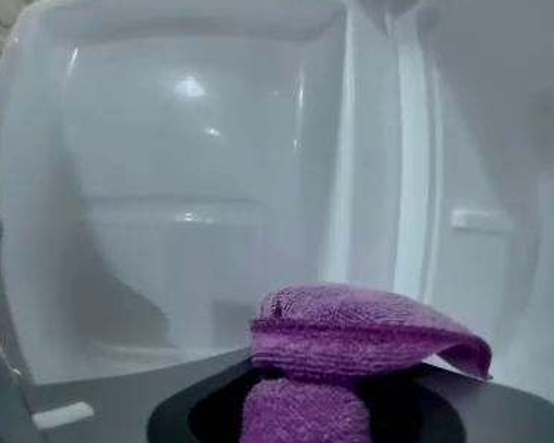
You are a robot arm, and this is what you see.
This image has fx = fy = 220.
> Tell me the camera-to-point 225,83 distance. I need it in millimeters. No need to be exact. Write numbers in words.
one hundred fifty-seven millimetres
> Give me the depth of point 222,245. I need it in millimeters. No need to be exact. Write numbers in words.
one hundred sixty-six millimetres
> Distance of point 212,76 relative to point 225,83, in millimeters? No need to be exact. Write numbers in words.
thirteen millimetres
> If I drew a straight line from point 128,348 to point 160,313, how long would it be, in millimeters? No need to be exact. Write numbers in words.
fifty millimetres
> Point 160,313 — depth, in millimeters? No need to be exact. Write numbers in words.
one hundred sixty millimetres
